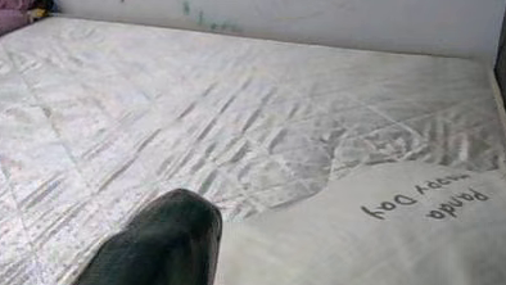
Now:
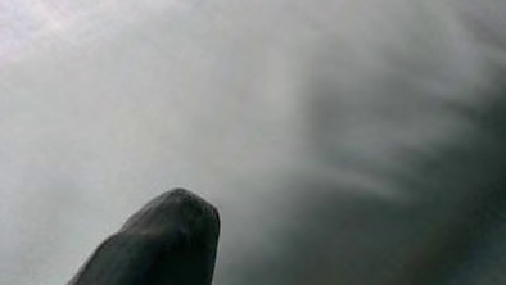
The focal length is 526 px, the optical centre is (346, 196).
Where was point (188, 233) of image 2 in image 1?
on the gripper
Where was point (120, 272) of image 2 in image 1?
on the gripper
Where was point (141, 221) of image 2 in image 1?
on the gripper
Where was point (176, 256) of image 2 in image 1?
on the gripper
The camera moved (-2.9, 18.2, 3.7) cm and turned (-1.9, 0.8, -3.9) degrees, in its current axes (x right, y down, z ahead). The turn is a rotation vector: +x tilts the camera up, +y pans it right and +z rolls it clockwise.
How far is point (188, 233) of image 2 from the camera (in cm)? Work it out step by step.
In image 1: it moves with the camera, so can't triangulate
Depth by eye ≈ 8.2 cm
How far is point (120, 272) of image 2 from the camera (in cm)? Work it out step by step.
In image 1: it moves with the camera, so can't triangulate
Depth by eye ≈ 6.7 cm
